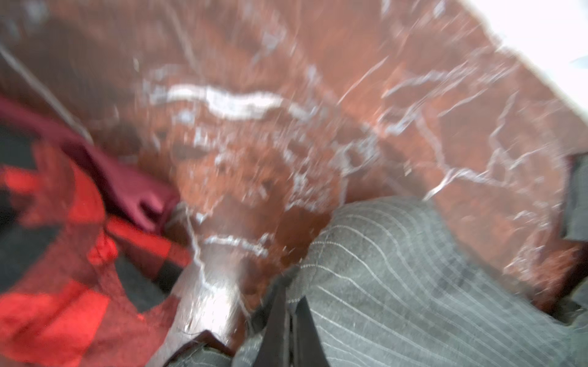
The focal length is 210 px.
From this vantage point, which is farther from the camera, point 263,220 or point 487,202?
point 487,202

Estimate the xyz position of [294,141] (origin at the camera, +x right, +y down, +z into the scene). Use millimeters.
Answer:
(2, -34, 181)

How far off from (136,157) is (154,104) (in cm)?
4.1

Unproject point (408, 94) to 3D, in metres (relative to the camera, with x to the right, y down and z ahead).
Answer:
(0.111, -0.079, 0.197)

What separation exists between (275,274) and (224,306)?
0.173 feet

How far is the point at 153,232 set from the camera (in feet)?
0.477

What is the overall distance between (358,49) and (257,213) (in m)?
0.162

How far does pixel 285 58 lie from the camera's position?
0.171 m

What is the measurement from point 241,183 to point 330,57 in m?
0.128

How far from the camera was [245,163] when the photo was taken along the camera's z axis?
17.5 cm

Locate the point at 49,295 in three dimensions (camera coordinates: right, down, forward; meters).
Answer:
(-0.128, 0.056, 0.109)

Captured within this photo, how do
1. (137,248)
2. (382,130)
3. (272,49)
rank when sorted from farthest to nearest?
1. (382,130)
2. (272,49)
3. (137,248)

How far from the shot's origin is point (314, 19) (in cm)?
17.2

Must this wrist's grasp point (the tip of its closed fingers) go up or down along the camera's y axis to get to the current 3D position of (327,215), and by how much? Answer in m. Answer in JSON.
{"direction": "up", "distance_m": 0.022}

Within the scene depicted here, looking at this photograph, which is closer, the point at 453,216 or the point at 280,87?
the point at 280,87

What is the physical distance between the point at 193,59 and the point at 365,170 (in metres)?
0.169

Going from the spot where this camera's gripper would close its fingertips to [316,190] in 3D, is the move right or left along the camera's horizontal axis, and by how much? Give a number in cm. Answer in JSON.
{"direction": "right", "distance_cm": 2.3}

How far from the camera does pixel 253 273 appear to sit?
7.41 inches

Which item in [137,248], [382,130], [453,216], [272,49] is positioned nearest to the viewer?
[137,248]

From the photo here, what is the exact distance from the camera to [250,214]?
0.181m

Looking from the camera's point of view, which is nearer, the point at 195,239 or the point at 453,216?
the point at 195,239

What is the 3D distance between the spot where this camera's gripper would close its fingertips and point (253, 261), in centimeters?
10.0

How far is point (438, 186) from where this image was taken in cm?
21.6

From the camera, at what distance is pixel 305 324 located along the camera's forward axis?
0.070 metres

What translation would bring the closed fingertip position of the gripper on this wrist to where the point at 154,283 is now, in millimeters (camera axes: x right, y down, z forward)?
(-92, 12, 44)

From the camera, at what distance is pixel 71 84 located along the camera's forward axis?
14.5 centimetres

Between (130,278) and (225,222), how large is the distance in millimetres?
71
